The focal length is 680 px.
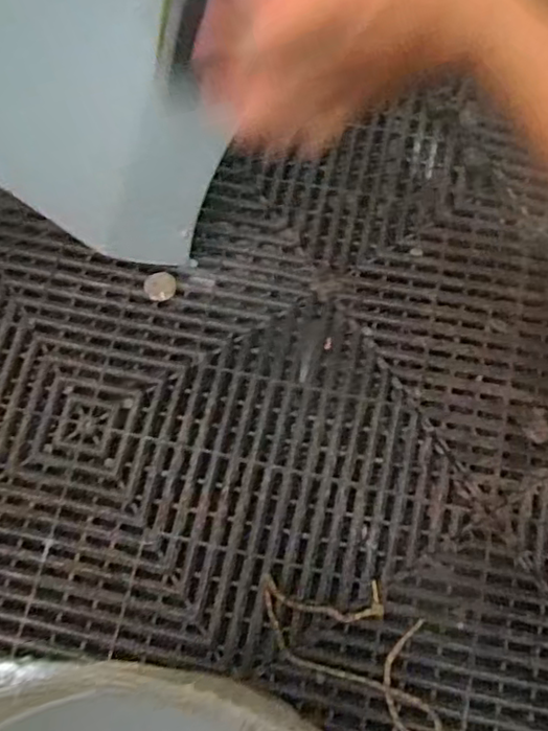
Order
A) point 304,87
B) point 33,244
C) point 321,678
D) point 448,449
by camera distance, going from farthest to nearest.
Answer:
point 33,244 → point 448,449 → point 321,678 → point 304,87

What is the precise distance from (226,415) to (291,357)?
65mm

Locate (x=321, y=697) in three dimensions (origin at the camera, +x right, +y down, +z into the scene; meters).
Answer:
(0.030, 0.209, 0.427)

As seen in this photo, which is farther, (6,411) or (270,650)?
(6,411)

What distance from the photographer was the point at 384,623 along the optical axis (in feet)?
1.449

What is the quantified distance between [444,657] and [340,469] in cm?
13.8

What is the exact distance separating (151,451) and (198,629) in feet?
0.403

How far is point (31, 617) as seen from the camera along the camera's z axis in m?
0.443

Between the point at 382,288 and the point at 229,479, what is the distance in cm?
18.5

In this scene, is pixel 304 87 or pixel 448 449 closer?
pixel 304 87

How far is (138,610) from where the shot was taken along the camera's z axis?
447 mm

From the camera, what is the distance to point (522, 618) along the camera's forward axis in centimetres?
44.2

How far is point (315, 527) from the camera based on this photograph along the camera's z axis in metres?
0.465

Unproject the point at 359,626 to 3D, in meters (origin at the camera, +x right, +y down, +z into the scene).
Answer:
(0.056, 0.171, 0.442)

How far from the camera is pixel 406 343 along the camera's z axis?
503 millimetres

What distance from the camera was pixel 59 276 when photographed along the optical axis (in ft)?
1.718

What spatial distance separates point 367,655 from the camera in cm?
43.6

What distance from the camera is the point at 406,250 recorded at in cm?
53.0

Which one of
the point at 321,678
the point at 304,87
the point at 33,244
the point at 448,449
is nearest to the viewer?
the point at 304,87

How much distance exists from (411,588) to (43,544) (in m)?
0.248

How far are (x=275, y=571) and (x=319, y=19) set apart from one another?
325 mm

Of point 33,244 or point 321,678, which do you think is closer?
point 321,678

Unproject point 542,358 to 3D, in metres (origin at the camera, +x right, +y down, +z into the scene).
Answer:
(0.196, -0.005, 0.495)
